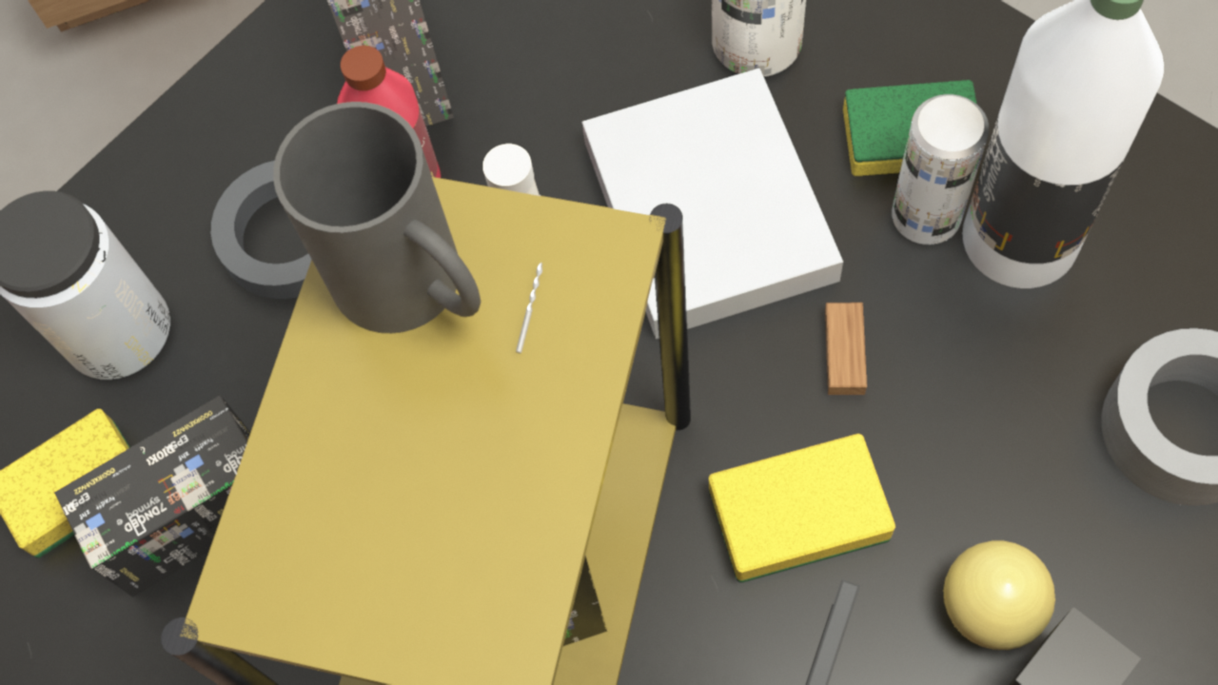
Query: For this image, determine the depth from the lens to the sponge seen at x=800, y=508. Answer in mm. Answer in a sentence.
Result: Relative to the camera, the sponge seen at x=800, y=508 sits at a depth of 1027 mm.
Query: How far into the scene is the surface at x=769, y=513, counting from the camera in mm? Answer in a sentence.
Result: In this image, the depth of the surface at x=769, y=513 is roughly 1028 mm.
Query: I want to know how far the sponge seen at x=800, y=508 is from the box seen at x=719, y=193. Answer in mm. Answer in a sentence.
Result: The box seen at x=719, y=193 lies at a distance from the sponge seen at x=800, y=508 of about 256 mm.
